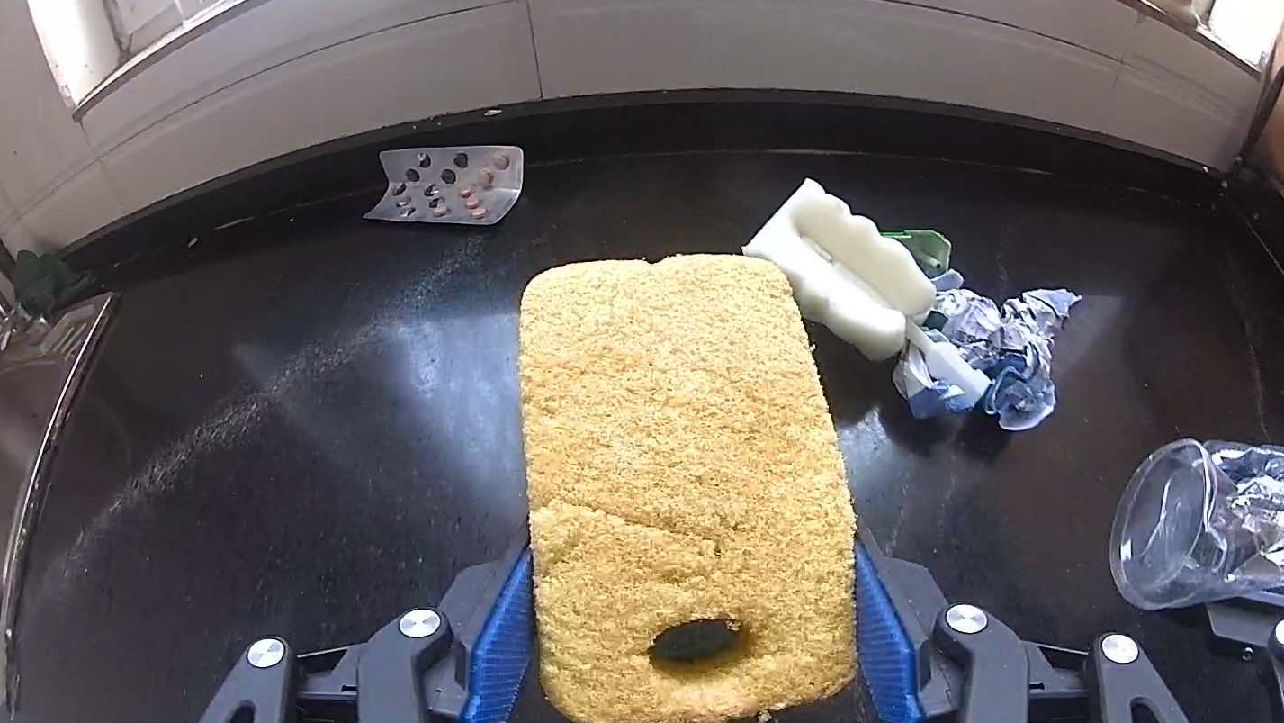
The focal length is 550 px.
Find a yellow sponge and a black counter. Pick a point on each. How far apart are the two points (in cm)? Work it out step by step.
Yellow sponge: pixel (679, 474), depth ≈ 10.4 cm
Black counter: pixel (280, 421), depth ≈ 23.2 cm
Gap across the image ≈ 21.2 cm
Depth gap = 23.2 - 10.4 = 12.8 cm
Distance = sqrt(gap across the image^2 + depth gap^2) = sqrt(21.2^2 + 12.8^2) = 24.8 cm
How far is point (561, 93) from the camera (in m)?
0.326
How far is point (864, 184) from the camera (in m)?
0.338
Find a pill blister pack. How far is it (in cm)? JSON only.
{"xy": [451, 182], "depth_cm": 33.3}
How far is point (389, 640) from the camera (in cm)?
6.8
